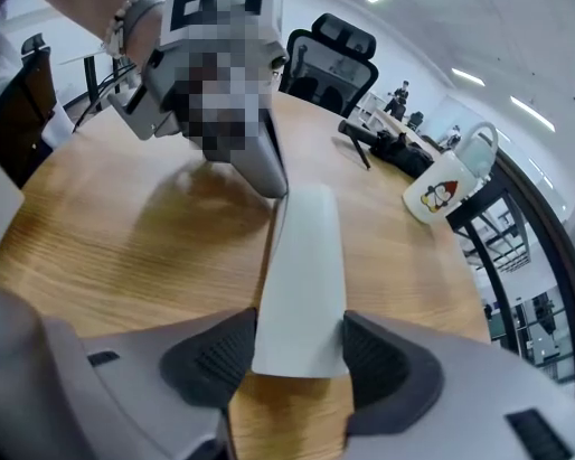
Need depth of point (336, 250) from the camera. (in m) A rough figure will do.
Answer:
I'd estimate 0.14 m.
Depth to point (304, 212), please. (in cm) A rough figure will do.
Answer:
Roughly 15 cm.
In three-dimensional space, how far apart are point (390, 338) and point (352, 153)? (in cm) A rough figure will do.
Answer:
I get 36 cm.
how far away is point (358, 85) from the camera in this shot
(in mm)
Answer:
I'd say 710 mm.
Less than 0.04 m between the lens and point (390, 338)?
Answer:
no
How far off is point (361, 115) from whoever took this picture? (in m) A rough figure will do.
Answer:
That's 3.46 m.
